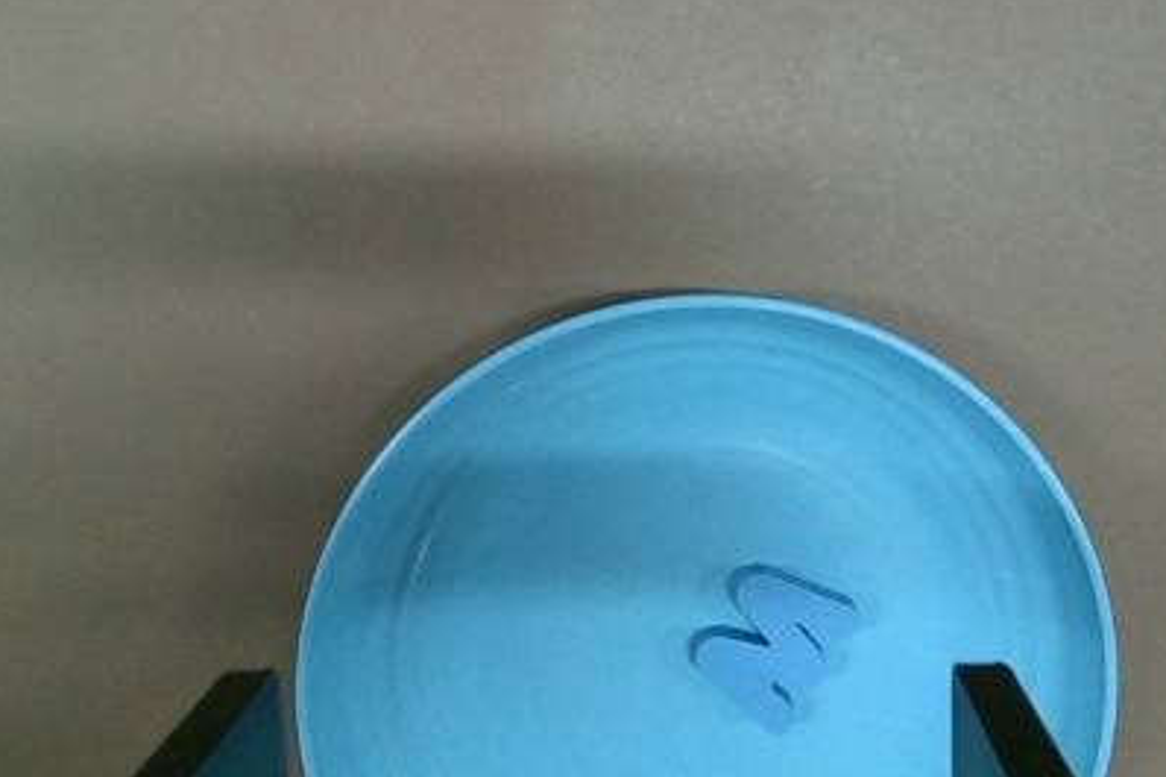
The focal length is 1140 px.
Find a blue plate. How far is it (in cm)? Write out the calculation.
Pixel: (651, 593)
Endpoints: (303, 631), (1111, 631)
Apparent size = 1111 - 303 = 808 px
Real size: about 19.2 cm
Distance = focal length * real size / apparent size = 1140 * 19.2 / 808 = 27.1 cm
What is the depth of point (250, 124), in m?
0.280
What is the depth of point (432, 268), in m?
0.284
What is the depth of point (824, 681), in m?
0.290
